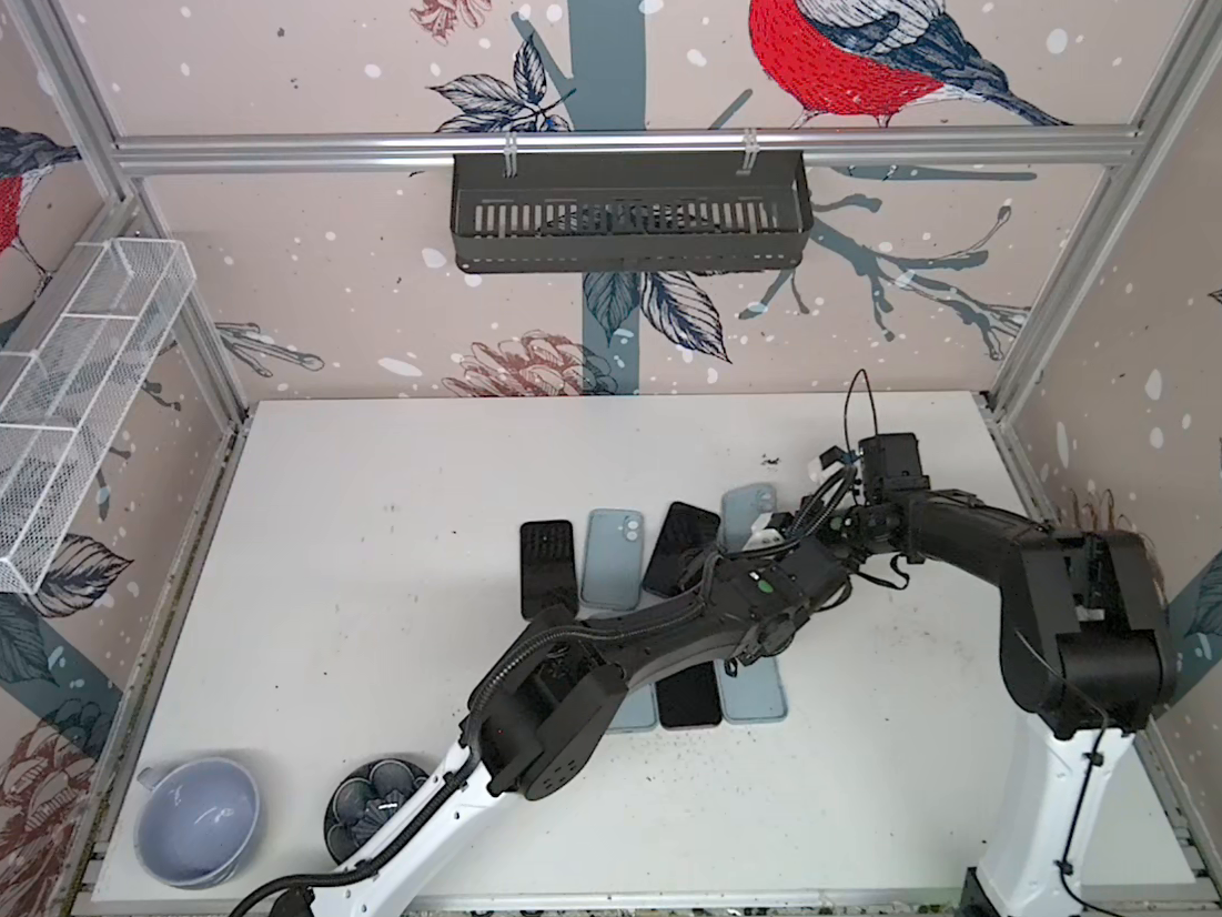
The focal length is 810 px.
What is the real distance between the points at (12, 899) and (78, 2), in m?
0.915
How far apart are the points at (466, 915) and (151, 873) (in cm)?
30.0
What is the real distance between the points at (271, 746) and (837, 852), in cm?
62.3
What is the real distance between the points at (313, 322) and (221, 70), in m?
0.360
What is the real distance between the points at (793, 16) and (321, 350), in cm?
77.8
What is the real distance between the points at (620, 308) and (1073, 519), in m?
0.696
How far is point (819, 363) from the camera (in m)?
1.244
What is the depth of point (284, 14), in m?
0.879
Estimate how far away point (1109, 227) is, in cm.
102.6
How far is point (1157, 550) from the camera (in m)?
0.954
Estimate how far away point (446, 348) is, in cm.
123.0
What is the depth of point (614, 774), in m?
0.879
